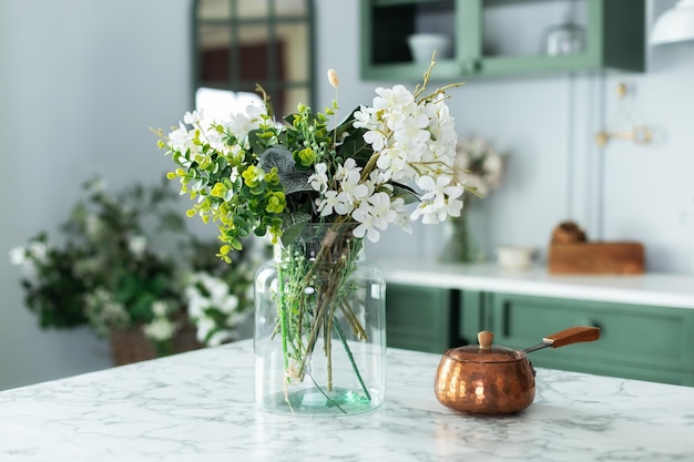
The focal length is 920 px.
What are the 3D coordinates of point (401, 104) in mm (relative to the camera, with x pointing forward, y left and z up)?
(1471, -88, 202)

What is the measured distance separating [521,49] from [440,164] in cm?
239

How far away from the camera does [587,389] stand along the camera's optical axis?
174 centimetres

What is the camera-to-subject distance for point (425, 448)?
4.50 feet

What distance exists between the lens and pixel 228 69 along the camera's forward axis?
4.10 m

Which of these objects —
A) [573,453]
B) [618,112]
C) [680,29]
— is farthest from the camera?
[618,112]

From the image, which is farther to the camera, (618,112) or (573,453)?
(618,112)

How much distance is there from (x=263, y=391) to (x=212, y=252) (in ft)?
7.16

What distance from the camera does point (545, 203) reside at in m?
3.77

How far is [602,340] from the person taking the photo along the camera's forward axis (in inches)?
119

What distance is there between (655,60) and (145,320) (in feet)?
7.11

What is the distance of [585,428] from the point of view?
58.1 inches

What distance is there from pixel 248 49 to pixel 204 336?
137 centimetres

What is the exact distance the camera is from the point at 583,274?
3.36m

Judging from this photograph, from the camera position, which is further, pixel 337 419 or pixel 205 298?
pixel 205 298

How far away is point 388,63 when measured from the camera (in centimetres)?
387

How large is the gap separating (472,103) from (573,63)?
736mm

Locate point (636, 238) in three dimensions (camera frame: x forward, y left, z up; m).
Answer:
(3.56, -1.12, -0.03)

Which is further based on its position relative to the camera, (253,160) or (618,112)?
(618,112)

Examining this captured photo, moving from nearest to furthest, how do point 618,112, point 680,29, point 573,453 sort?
point 573,453 → point 680,29 → point 618,112

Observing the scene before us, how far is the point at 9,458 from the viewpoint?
134 cm

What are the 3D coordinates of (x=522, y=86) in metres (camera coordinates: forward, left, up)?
(3.79, -0.72, 0.59)

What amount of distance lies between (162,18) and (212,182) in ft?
9.04
